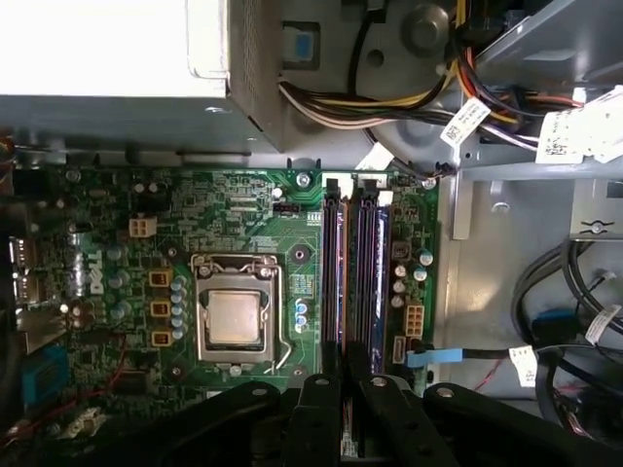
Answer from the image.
If you read the photo like a line of Hebrew text, does the motherboard at [173, 286] come after or before the middle?
(a) after
(b) before
Answer:
a
To slide the motherboard at [173, 286] away from the centre of the photo, which side of it should I push, right or left?
(a) left
(b) right
Answer:
b
